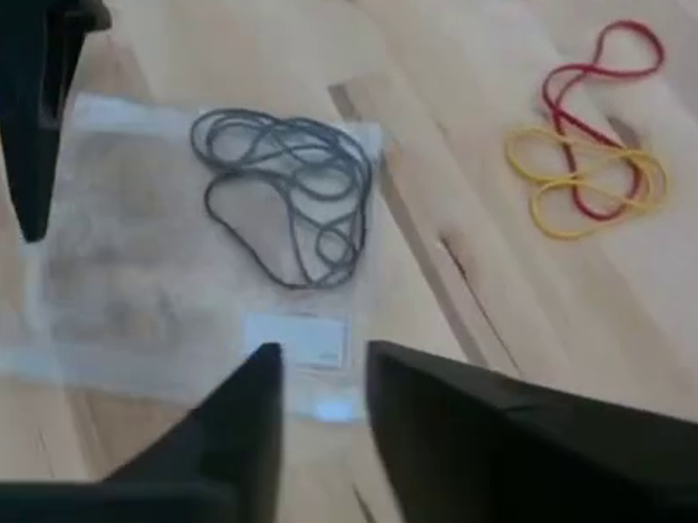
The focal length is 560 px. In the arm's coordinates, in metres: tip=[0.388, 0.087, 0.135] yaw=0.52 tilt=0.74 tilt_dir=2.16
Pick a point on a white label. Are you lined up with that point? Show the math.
White label: pixel (309, 338)
Spot straight below the gripper: (315, 434)
Gap right in the picture ≈ -0.002 m
Gap up in the picture ≈ 0.043 m
Picture right, in the arm's axes = (cos(yaw), sin(yaw)) = (cos(0.52), sin(0.52)) = (0.868, 0.497)
Picture up, in the arm's axes = (-sin(yaw), cos(yaw)) = (-0.497, 0.868)
Move = gap right · picture right + gap up · picture up = -0.002 · (0.868, 0.497) + 0.043 · (-0.497, 0.868) = (-0.023, 0.036) m
Goal = tip + move = (0.388, 0.087) + (-0.023, 0.036) = (0.365, 0.123) m
Distance to move = √((-0.023)² + 0.036²) = 0.043 m
Lined up (within 0.02 m)? 0.043 ≥ 0.02, so no
